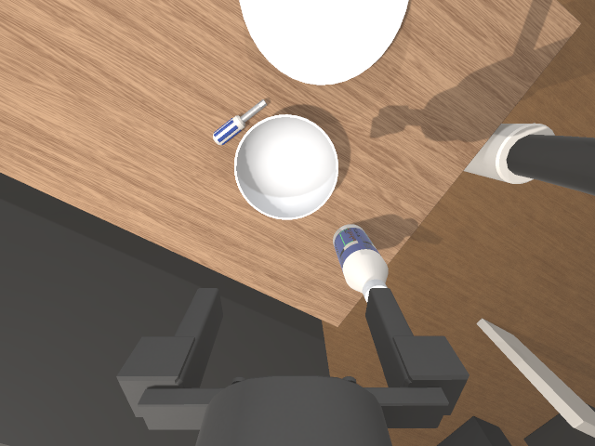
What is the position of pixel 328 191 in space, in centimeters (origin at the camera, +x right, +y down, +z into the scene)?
(4.6, -4.6, 37.3)

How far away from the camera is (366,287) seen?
303mm

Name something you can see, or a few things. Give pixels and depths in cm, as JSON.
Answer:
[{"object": "bowl", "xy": [285, 166], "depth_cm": 39.8}, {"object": "screwdriver", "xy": [235, 124], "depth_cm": 36.0}, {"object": "bottle", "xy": [360, 259], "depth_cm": 33.3}]

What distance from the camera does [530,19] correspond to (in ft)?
1.110

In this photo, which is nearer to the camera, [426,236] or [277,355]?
[277,355]

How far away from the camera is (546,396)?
1210 millimetres

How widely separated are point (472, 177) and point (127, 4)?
4.938 feet

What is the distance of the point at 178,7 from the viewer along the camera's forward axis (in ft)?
1.073

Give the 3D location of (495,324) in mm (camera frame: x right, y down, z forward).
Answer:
(1317, 675, 1675)

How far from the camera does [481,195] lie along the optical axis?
135.3cm

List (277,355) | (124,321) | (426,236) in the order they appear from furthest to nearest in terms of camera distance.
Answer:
(426,236)
(277,355)
(124,321)

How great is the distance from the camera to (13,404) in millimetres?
244

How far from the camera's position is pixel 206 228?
1.435 ft

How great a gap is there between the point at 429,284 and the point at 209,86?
1623mm

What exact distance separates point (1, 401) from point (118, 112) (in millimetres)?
357

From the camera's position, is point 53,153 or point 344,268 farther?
point 53,153

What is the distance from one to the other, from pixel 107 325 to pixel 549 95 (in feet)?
5.992

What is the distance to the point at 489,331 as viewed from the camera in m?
1.571
